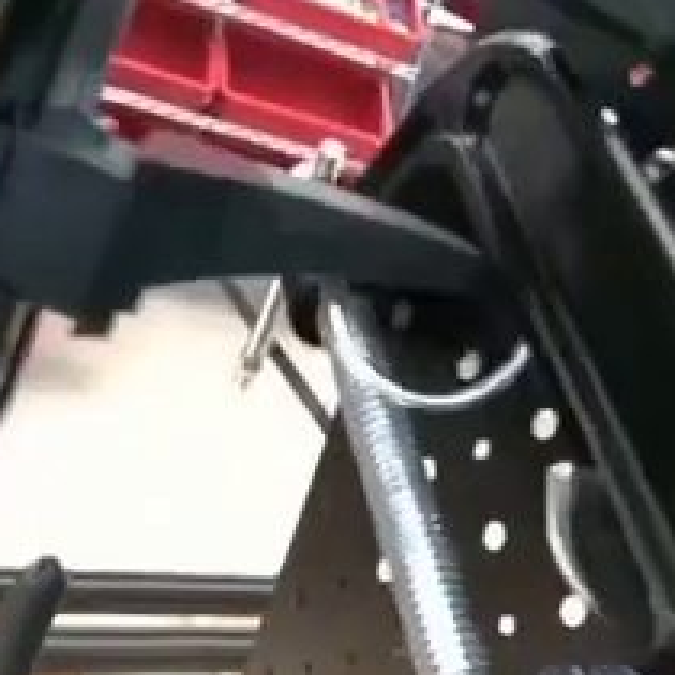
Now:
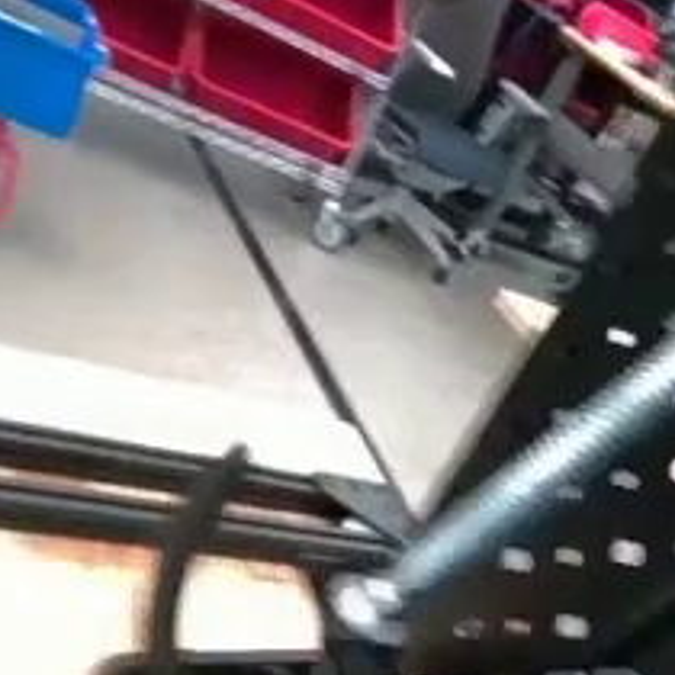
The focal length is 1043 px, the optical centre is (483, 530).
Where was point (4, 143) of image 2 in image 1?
hidden
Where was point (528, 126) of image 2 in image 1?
hidden
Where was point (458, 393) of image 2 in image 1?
hidden
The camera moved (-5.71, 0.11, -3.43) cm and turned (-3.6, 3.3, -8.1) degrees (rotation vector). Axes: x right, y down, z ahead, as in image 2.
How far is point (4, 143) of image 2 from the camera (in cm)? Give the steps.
Same point in image 1: hidden, so can't triangulate
Depth by eye ≈ 238.0 cm
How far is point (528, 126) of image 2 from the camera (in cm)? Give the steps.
Same point in image 1: hidden, so can't triangulate
Depth by eye ≈ 386.3 cm
